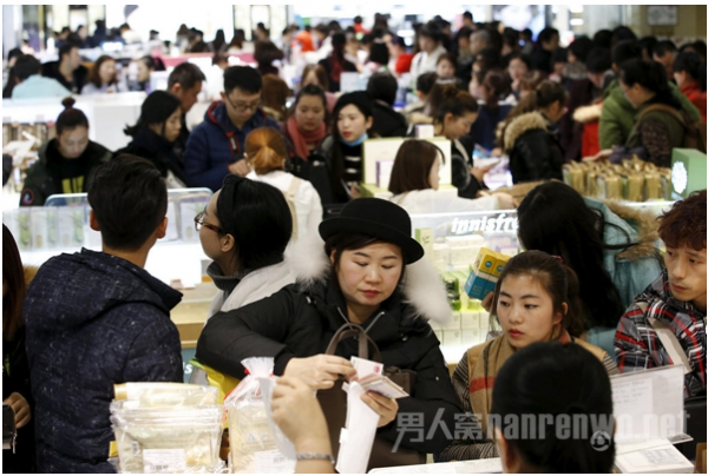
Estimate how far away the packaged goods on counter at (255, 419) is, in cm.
242.4
